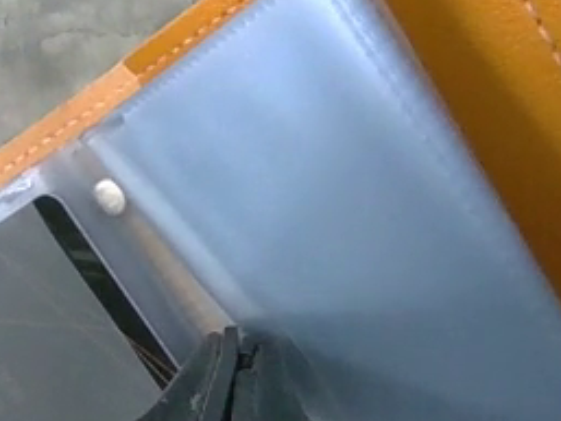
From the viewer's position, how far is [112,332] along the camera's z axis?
0.487 ft

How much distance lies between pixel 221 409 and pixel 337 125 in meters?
0.035

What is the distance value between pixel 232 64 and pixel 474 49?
0.028 meters

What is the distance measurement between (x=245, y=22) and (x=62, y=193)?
50 millimetres

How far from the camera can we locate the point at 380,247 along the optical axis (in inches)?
4.43

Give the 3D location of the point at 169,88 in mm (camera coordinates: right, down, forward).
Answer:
(-14, -15, 118)

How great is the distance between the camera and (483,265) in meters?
0.107

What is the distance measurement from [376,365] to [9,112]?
0.244 feet

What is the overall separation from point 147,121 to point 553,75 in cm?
5.1

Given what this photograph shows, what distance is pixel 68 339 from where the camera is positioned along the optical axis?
15.1 centimetres

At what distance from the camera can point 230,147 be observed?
0.118m

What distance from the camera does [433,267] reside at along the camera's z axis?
11.0cm

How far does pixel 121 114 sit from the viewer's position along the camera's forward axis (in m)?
0.126

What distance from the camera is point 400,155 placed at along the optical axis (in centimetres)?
10.6

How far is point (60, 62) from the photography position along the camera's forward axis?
5.75 inches

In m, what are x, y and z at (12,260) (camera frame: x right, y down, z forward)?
(-0.042, 0.008, 0.149)

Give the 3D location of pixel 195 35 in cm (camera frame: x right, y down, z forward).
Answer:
(-1.1, -2.2, 12.0)
